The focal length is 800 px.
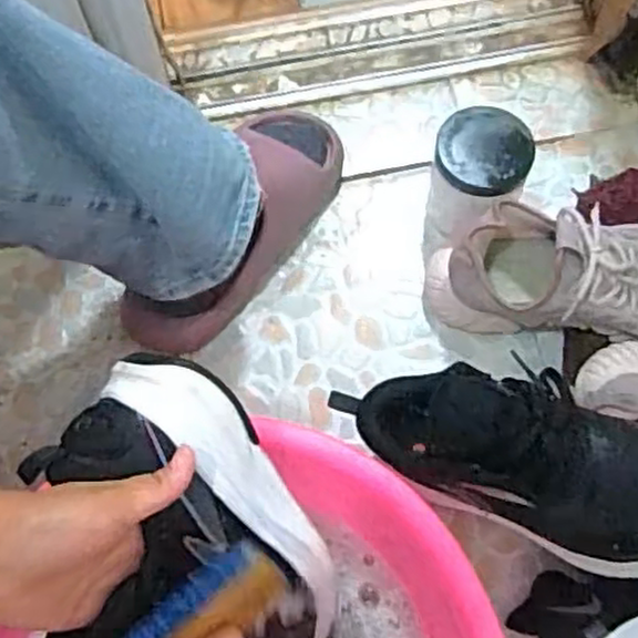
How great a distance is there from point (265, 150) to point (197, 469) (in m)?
0.319

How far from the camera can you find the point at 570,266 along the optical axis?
0.599 metres

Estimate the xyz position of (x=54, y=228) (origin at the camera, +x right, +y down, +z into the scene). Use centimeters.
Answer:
(-16.9, -5.8, 51.6)

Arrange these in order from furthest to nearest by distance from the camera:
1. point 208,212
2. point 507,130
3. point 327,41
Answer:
point 327,41 > point 507,130 > point 208,212

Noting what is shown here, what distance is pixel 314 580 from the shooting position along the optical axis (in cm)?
53.6

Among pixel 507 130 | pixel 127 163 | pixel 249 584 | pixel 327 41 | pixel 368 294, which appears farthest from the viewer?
pixel 327 41

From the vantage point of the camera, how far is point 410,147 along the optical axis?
2.536 ft

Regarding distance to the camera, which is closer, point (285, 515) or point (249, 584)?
point (249, 584)

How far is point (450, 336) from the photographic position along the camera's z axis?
70.9 cm

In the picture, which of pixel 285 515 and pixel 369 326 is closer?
pixel 285 515

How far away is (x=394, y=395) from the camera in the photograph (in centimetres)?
58.7

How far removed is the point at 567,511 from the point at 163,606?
0.867 ft

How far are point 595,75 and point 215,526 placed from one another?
58.7 cm

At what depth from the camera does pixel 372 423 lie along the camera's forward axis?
1.944 feet

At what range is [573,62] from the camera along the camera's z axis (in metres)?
0.796

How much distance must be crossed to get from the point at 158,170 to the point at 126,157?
0.023m

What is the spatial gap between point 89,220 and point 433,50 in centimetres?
44.3

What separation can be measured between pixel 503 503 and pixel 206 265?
0.271 m

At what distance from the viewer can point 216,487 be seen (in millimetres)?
490

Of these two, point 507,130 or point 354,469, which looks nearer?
point 354,469

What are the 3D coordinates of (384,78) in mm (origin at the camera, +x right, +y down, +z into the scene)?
(67, -244, 798)

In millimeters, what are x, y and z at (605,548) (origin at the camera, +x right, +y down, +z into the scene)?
(188, 151, 532)

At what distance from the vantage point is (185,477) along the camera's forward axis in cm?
45.5
